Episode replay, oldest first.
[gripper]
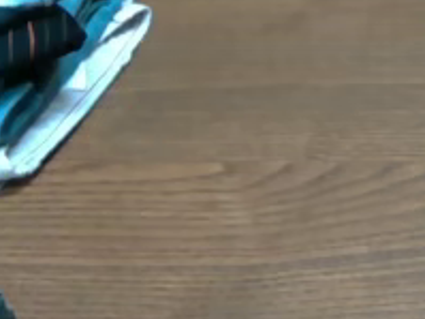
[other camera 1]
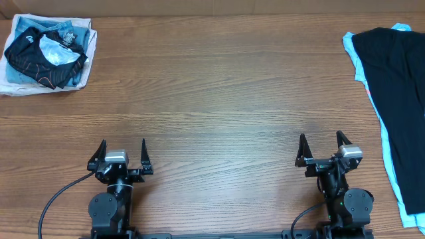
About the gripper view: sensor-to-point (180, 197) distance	40 cm.
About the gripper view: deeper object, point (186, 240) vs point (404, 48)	Point (404, 48).
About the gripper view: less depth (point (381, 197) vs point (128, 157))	Point (381, 197).
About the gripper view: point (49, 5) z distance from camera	41 cm.
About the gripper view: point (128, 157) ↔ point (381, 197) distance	15 cm.
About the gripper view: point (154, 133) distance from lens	45 cm.
